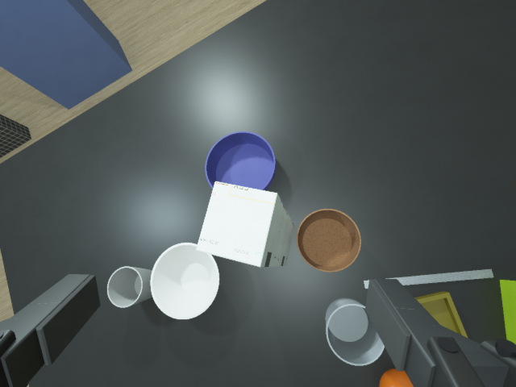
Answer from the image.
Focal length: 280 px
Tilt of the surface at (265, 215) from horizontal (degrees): 0
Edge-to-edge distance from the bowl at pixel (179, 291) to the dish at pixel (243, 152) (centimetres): 9.4
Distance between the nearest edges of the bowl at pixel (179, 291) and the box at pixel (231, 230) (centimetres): 4.9
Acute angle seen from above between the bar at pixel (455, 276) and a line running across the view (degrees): 6
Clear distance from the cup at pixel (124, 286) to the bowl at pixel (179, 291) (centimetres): 0.7
